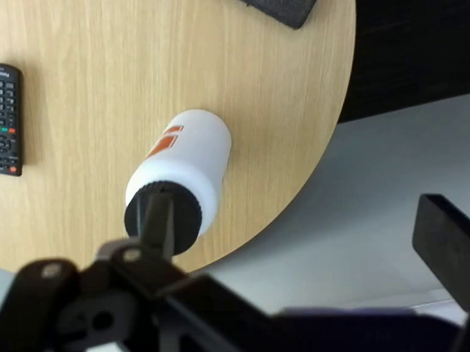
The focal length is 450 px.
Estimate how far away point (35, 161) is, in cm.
66.1
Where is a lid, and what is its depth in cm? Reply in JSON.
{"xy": [186, 213], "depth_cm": 38.9}
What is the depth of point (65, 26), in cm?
58.8
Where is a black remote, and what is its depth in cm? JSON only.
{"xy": [0, 75], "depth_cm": 59.4}
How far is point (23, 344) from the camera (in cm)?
8.4
